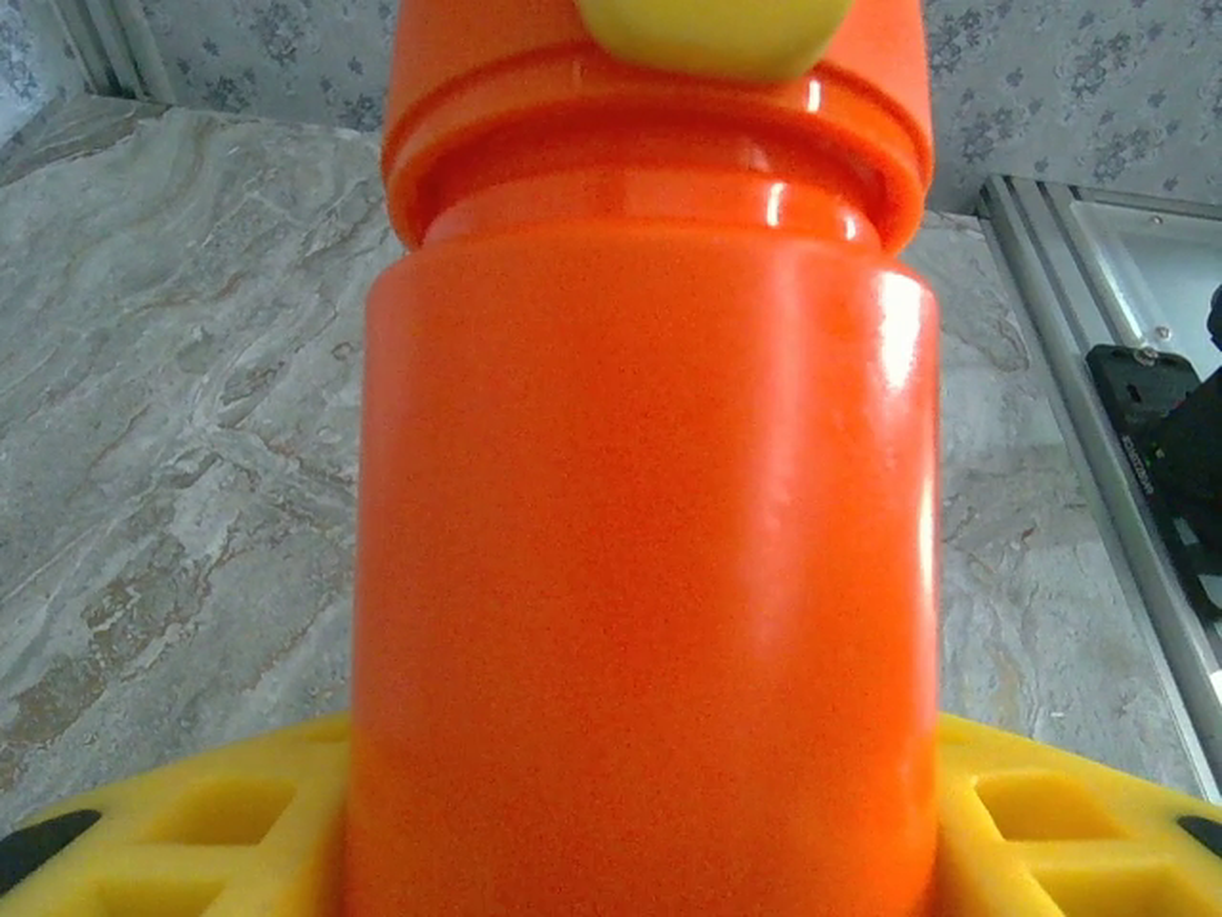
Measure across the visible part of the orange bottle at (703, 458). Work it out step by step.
True size ≈ 4.7 cm
Opposite edges: (363, 458), (934, 458)
Apparent size = 934 − 363 = 571 px
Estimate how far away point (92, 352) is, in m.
0.411
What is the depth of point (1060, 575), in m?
0.394
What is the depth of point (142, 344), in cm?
41.8
